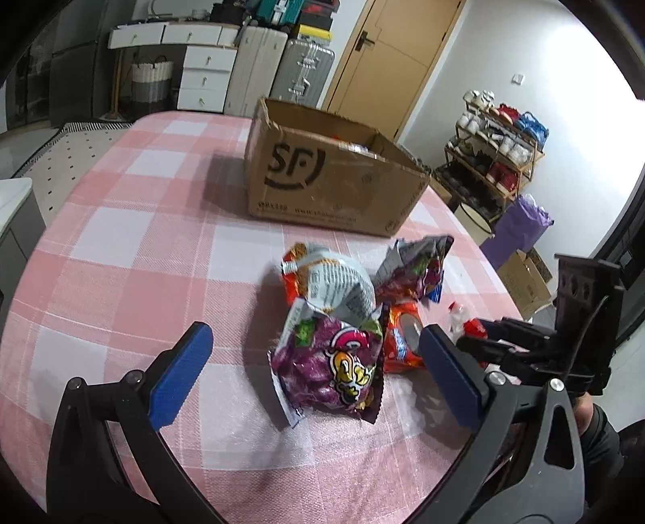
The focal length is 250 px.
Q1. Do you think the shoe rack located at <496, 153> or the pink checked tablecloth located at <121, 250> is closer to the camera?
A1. the pink checked tablecloth

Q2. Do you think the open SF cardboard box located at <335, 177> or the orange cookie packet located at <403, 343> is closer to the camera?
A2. the orange cookie packet

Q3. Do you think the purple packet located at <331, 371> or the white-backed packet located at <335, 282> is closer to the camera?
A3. the purple packet

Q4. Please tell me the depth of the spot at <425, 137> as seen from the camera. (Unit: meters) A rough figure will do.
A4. ~2.58 m

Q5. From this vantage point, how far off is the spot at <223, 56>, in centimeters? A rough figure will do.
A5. ~125 cm

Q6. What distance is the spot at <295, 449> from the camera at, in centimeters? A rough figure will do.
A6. ~13 cm

